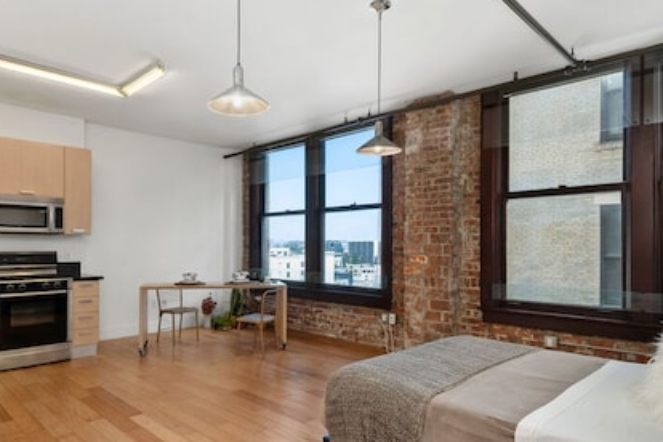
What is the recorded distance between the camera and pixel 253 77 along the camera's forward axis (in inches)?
167

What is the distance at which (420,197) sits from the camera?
190 inches

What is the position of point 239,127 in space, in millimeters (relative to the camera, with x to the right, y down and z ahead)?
(-1346, -1329, 6064)

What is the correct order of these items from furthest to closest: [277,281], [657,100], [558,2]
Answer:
1. [277,281]
2. [657,100]
3. [558,2]

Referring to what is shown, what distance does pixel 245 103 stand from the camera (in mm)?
2581

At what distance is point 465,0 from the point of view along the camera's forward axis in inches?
119

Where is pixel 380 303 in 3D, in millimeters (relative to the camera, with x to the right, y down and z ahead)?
(584, 1046, 5412)

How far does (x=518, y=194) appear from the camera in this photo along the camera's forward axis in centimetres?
441

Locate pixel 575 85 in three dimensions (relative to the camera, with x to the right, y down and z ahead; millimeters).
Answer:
(2177, -1213, 4121)

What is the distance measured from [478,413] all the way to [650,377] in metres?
0.79

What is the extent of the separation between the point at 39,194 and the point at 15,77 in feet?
4.39

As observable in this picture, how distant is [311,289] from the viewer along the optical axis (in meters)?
6.22

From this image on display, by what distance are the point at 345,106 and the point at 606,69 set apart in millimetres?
2605

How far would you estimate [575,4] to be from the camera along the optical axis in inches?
123

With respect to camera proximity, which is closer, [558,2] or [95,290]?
[558,2]

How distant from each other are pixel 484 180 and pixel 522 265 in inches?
36.6

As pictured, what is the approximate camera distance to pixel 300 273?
6.49m

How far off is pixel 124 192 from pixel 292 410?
419 cm

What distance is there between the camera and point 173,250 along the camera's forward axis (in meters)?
6.56

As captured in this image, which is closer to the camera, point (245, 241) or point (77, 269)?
point (77, 269)

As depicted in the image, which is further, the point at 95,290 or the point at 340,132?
the point at 340,132

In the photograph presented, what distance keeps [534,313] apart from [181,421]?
130 inches

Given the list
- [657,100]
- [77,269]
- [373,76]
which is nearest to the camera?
[657,100]
